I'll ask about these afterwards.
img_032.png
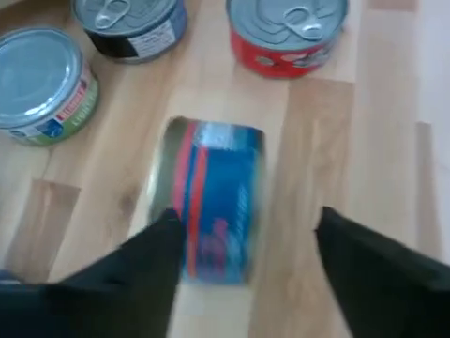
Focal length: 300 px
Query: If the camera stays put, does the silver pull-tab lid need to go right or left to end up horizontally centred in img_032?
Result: right
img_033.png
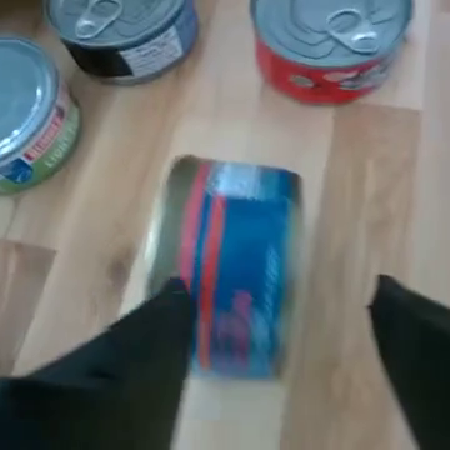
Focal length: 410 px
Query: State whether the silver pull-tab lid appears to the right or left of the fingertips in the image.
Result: left
